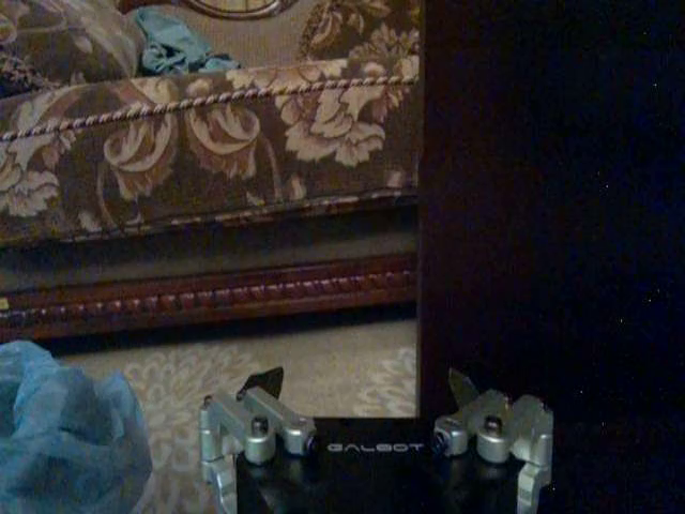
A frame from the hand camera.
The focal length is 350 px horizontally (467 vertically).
What's the range from the camera to the spot at pixel 69,316? No need to be exact.
772 mm

What's the range from the camera to the spot at pixel 106,62? No need to be exact.
863 mm

What's the range from the camera to the spot at pixel 260,31? No need to be exact.
1480 mm

What's the range from the camera to the spot at pixel 445,271? No need to be exact.
421 mm

What's the range from the camera to the spot at pixel 31,368? No need to be exact.
306 mm

What's the range from the camera to the spot at pixel 82,23? No need to be exact.
839 mm

How far does the spot at pixel 231,179 lie from the point of view of this shot? No need to be exact.
647 mm

